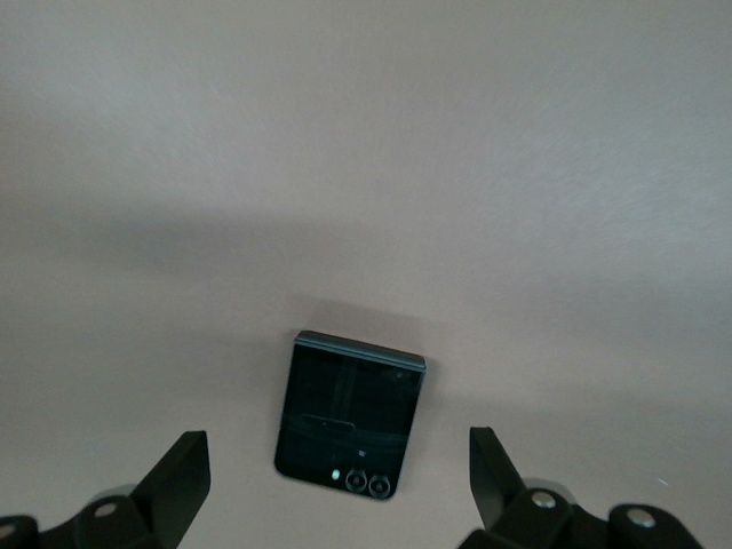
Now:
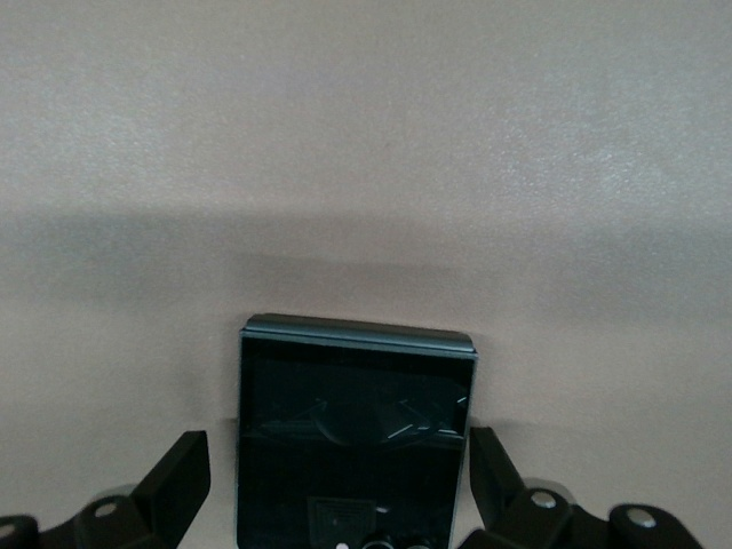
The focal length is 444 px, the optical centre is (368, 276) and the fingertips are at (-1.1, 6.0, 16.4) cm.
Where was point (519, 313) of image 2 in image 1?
[454, 348]
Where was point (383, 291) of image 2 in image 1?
[376, 325]
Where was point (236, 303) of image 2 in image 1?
[289, 322]
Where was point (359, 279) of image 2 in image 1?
[363, 317]
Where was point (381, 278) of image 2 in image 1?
[375, 318]
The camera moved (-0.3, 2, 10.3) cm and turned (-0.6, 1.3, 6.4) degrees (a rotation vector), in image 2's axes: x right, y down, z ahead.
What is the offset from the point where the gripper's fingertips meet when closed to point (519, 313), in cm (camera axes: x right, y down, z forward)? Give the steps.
Same point in image 1: (454, 348)
Lens distortion: small
Corrected for the turn = (454, 348) rotated by (0.6, -1.3, -6.4) degrees = (451, 334)
Disparity in x = 451 - 519 = -68 px
Pixels from centre = 451 - 368 = 83 px
Depth = (focal length · move right - pixels from centre · move ahead) / disparity = (444 · (-0.3) - 83 · 10.3) / (-68) = (-133.2 - 854.9) / (-68) = -988.1 / (-68) = 14.5 cm
Right of the camera = (x - centre x) · depth / focal length = (519 - 368) · 14.5 / 444 = 4.9 cm
Down from the camera = (y - centre y) · depth / focal length = (313 - 276) · 14.5 / 444 = 1.2 cm
Offset = (right, down, depth) - fingertips = (4.9, 1.2, 14.5) - (-1.1, 6.0, 16.4) = (6.0, -4.8, -1.9) cm
Between the fingers? no
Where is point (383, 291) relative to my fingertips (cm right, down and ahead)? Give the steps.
Same point in image 1: (376, 325)
Lens distortion: small
Corrected for the turn = (376, 325) rotated by (0.6, -1.3, -6.4) degrees = (371, 320)
Disparity in y = 320 - 291 = 29 px
Pixels from centre = 320 - 276 = 44 px
Depth = (focal length · move down - pixels from centre · move ahead) / disparity = (444 · 2 - 44 · 10.3) / 29 = (888 - 453.2) / 29 = 434.8 / 29 = 15.0 cm
Right of the camera = (x - centre x) · depth / focal length = (383 - 368) · 15.0 / 444 = 0.5 cm
Down from the camera = (y - centre y) · depth / focal length = (291 - 276) · 15.0 / 444 = 0.5 cm
Offset = (right, down, depth) - fingertips = (0.5, 0.5, 15.0) - (-1.1, 6.0, 16.4) = (1.6, -5.5, -1.4) cm
Between the fingers? no
